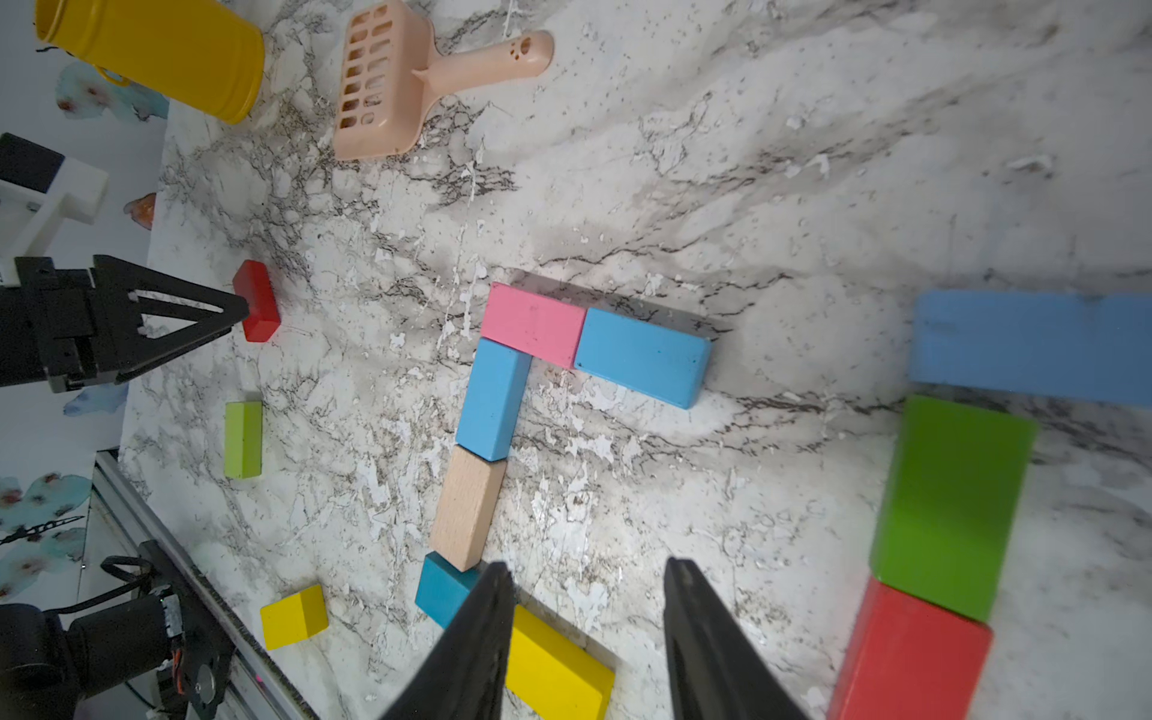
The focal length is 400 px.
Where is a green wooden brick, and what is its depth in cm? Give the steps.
Pixel: (962, 448)
Edges: (925, 600), (973, 407)
Span in the image = √((973 − 925)² + (600 − 407)²) = 199 px
Actual span ≈ 6.0 cm
Distance from the camera = focal length × actual span / span in the image = 400 × 6.0 / 199 = 12.1 cm
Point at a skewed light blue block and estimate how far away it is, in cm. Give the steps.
Pixel: (498, 378)
Edges: (478, 455), (506, 347)
Span in the image = √((506 − 478)² + (455 − 347)²) = 112 px
Actual span ≈ 5.7 cm
Distance from the camera = focal length × actual span / span in the image = 400 × 5.7 / 112 = 20.4 cm
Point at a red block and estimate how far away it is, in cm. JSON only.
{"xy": [918, 651], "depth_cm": 13.0}
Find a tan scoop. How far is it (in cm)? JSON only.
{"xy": [398, 76], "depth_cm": 25.2}
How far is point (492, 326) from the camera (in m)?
0.216
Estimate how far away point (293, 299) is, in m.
0.335
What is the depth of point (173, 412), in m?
0.438
